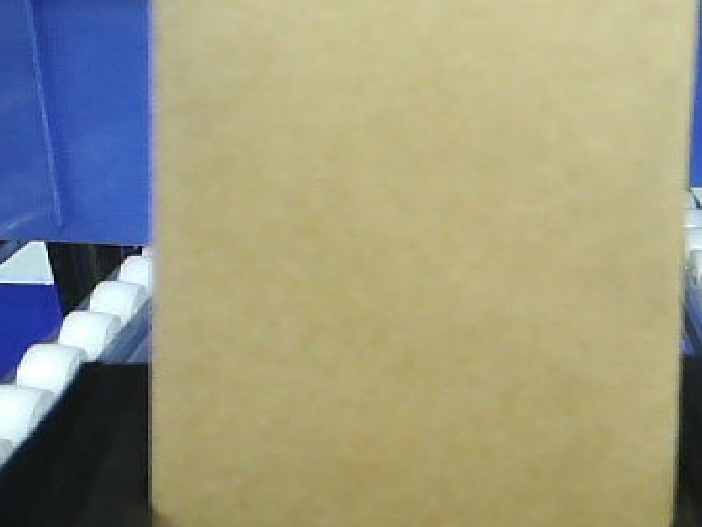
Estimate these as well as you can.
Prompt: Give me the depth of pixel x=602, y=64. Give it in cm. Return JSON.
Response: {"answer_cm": 7.7}

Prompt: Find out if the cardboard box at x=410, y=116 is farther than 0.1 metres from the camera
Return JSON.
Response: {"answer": false}

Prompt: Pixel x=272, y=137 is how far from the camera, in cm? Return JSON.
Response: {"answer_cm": 8.1}

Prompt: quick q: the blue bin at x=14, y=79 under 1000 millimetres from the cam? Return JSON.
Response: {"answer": true}

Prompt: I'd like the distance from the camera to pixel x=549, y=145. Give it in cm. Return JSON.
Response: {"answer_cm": 7.9}

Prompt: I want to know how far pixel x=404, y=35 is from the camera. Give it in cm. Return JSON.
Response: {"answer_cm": 7.8}

